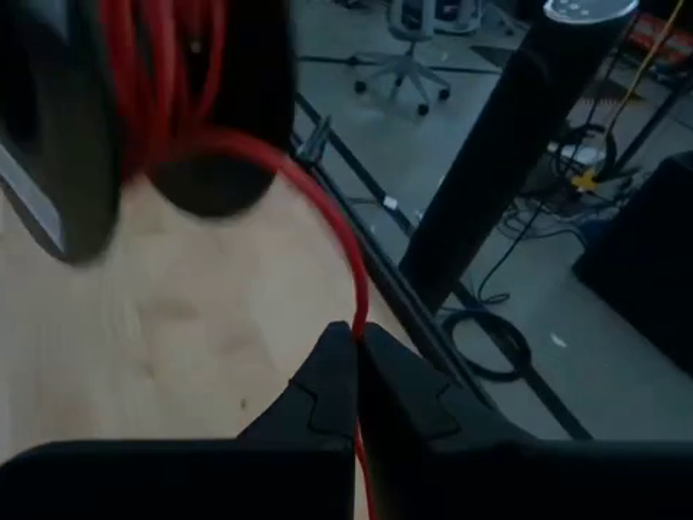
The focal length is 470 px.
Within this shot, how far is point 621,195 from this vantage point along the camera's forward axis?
2.335 meters

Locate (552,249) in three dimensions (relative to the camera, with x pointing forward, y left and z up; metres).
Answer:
(2.136, -0.900, 0.047)

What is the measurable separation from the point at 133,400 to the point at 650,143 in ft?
10.250

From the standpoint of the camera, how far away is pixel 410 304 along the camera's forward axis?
42.3 cm

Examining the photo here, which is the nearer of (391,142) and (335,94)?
(391,142)

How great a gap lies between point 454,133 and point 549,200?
0.710 m

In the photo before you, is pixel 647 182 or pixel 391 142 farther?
pixel 391 142

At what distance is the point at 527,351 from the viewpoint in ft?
5.229

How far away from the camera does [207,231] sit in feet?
1.420

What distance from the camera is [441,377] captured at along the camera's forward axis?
7.6 cm

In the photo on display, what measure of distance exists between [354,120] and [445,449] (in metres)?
2.520

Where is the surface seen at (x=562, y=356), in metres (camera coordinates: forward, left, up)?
(1.658, -0.734, -0.329)

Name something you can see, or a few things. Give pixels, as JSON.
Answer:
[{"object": "spool", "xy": [119, 87]}, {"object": "red cord", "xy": [358, 314]}]

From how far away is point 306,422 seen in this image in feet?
0.198

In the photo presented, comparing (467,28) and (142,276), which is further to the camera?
(467,28)

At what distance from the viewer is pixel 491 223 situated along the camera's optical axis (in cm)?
98.8

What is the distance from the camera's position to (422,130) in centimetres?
261.5

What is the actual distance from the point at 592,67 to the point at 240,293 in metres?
0.688
